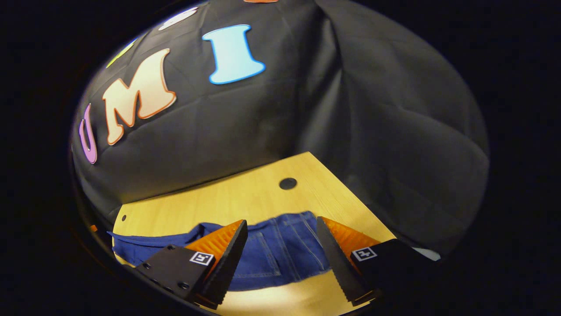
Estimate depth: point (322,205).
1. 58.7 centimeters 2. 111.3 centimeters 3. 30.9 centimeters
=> 3.
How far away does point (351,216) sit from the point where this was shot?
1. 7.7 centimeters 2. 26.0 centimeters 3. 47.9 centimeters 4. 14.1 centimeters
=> 2.
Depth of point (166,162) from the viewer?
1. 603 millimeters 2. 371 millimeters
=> 2.
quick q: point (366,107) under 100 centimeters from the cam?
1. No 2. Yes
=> 2.
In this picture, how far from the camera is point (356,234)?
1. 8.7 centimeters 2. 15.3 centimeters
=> 1.
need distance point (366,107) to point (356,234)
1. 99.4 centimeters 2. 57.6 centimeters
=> 2.
